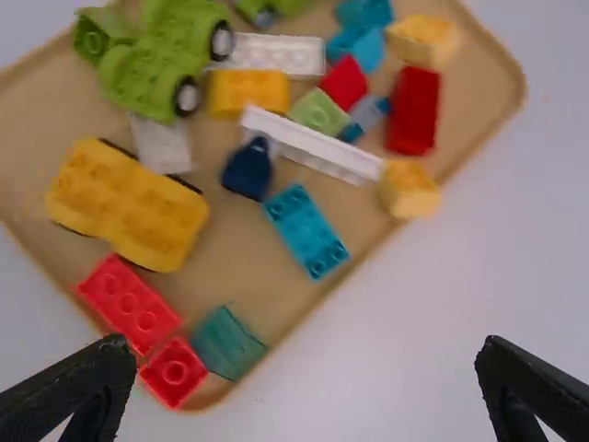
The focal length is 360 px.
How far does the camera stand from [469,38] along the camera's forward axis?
312mm

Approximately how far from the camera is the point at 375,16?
0.282 metres

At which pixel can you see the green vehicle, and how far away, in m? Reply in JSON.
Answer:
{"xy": [167, 70], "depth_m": 0.230}

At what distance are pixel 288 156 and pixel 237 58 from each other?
82 millimetres

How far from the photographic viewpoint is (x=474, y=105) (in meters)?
0.302

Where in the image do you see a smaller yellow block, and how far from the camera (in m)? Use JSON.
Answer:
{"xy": [246, 91], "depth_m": 0.255}

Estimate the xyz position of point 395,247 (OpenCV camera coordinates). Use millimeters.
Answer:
(71, 17, 275)

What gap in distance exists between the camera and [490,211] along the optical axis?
292mm

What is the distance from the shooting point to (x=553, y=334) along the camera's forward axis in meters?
0.283

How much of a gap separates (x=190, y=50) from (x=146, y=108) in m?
0.049

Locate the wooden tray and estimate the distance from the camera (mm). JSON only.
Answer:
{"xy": [267, 286], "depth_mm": 255}

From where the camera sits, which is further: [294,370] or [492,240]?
[492,240]

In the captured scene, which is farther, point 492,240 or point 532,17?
point 532,17

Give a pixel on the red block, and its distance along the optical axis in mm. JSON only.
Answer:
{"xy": [128, 304], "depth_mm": 229}

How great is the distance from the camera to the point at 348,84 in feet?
0.855

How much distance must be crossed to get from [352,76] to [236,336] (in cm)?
19.9

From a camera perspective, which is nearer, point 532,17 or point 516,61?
point 516,61

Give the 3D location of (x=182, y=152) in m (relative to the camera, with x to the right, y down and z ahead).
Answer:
(-0.083, -0.050, 0.248)

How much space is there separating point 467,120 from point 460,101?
1.7cm

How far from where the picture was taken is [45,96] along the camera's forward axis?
0.837 feet

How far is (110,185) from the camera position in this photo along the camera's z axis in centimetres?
22.7
